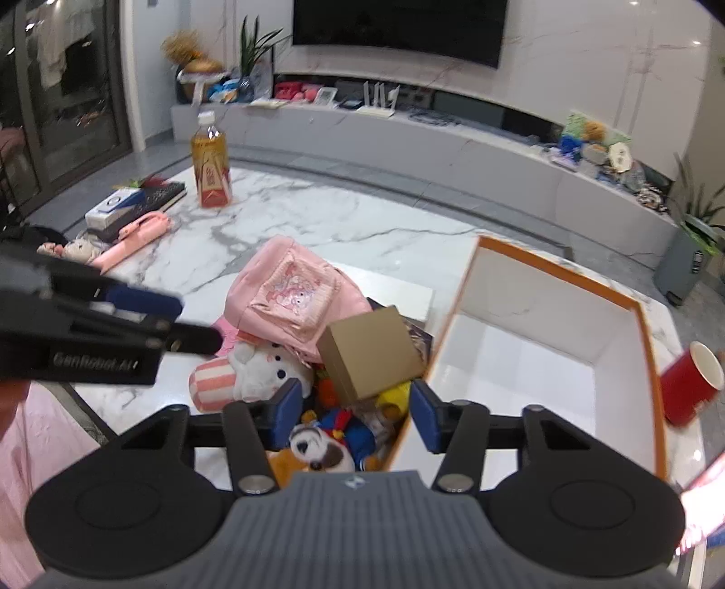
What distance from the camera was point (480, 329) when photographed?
40.8 cm

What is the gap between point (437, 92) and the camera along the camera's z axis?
1.668 metres

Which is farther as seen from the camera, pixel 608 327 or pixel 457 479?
pixel 608 327

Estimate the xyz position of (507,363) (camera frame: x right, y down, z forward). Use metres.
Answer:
(0.174, 0.069, 0.372)

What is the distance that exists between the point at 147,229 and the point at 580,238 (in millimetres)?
1864

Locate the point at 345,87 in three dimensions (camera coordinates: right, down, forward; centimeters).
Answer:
(-10.2, -141.0, 187.6)

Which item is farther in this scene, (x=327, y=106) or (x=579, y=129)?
(x=327, y=106)

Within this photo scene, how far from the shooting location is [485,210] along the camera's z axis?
1623mm

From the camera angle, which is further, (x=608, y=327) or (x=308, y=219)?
(x=308, y=219)

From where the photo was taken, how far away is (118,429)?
272 mm

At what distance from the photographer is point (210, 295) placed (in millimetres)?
427

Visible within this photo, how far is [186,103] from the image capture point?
2.286 m

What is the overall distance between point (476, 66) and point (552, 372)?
179.2cm

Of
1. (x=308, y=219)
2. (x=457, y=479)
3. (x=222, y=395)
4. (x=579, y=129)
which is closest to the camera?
(x=457, y=479)

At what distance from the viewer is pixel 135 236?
480mm

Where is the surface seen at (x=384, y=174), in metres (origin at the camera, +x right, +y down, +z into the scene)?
(0.135, -0.753, 1.860)

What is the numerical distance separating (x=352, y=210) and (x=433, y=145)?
128.9 cm

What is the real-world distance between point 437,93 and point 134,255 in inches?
73.31

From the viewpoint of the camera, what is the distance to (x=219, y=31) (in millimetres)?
1867

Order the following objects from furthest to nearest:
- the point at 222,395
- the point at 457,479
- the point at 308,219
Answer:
the point at 308,219, the point at 222,395, the point at 457,479

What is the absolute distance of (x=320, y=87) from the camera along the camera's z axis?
1952 mm

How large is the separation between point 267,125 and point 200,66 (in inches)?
35.21

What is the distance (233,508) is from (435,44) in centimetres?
200.0
